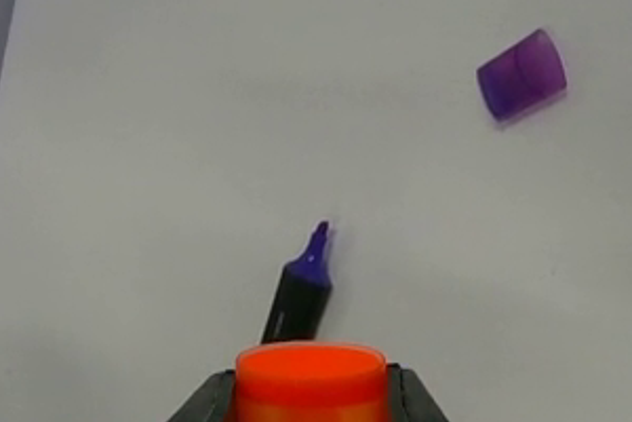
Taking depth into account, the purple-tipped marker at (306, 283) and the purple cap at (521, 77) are 5.2 inches apart.
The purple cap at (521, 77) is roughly 1.3 inches across.
